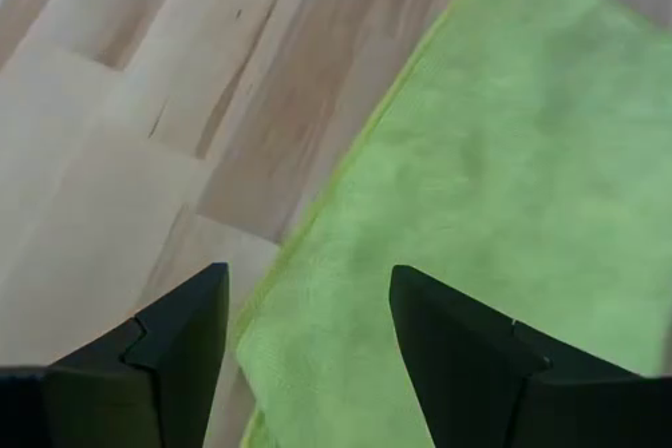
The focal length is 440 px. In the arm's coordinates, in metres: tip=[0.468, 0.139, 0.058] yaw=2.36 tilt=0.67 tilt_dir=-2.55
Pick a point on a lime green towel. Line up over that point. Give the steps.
Lime green towel: at (518, 185)
Spot straight below the gripper: (279, 308)
Offset right in the image: about 0.114 m
Offset up in the image: about 0.058 m
Image right, in the arm's axes = (cos(yaw), sin(yaw)) = (cos(2.36), sin(2.36)) = (-0.710, 0.704)
Image up, in the arm's axes = (-sin(yaw), cos(yaw)) = (-0.704, -0.710)
Move = offset right * image right + offset up * image up = 0.114 * (-0.710, 0.704) + 0.058 * (-0.704, -0.710) = (-0.122, 0.039) m
New position = tip + move = (0.468, 0.139) + (-0.122, 0.039) = (0.346, 0.178) m
Distance to move = sqrt((-0.122)^2 + 0.039^2) = 0.128 m
Lined up to begin with (within 0.02 m)? 0.128 >= 0.02, so no
